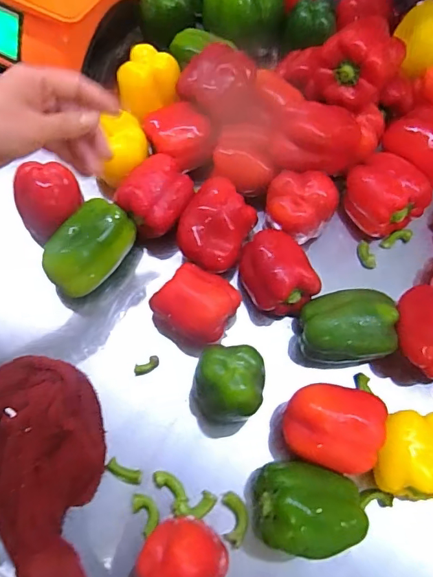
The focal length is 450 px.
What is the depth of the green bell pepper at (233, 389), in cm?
45.0
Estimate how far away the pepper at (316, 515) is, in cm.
42.0
